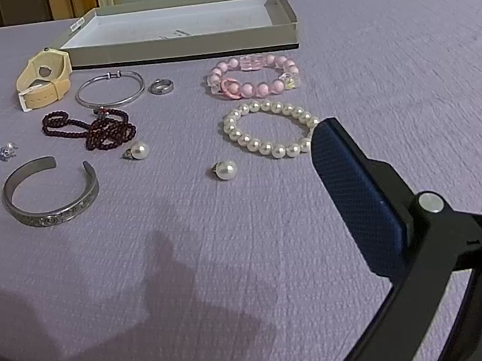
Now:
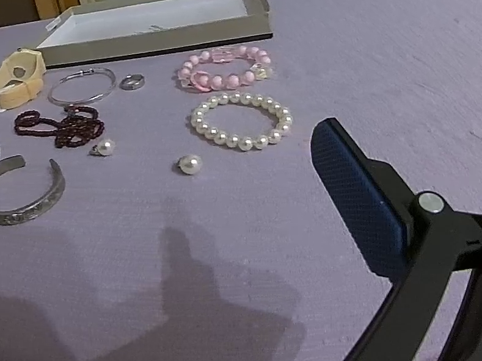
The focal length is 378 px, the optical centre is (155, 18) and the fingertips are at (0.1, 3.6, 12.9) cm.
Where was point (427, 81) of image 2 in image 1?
[445, 95]
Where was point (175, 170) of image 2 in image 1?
[210, 175]
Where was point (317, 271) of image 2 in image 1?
[344, 273]
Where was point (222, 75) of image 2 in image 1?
[252, 84]
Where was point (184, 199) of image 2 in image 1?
[220, 204]
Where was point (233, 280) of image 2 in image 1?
[270, 281]
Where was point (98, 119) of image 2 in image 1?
[128, 122]
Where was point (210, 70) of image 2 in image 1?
[239, 78]
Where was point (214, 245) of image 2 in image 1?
[251, 249]
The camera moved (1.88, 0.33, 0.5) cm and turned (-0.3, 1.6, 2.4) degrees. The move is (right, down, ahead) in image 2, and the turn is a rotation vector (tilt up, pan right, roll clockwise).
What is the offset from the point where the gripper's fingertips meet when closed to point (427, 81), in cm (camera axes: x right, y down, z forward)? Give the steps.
Match in image 1: (445, 95)
Lens distortion: too large to triangulate
Depth by eye ≈ 21.5 cm
Right of the camera ≈ 19.3 cm
Down from the camera ≈ 4.5 cm
Offset = (right, down, depth) − fingertips = (19.3, 4.5, 21.5) − (0.1, 3.6, 12.9) = (19.2, 0.9, 8.6) cm
Is that point where the fingertips would close? no
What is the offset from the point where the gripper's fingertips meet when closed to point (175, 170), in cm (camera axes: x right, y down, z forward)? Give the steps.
Match in image 1: (210, 175)
Lens distortion: too large to triangulate
Depth by eye ≈ 20.5 cm
Right of the camera ≈ 1.1 cm
Down from the camera ≈ 8.8 cm
Offset = (right, down, depth) − fingertips = (1.1, 8.8, 20.5) − (0.1, 3.6, 12.9) = (1.0, 5.2, 7.6) cm
Is that point where the fingertips would close? no
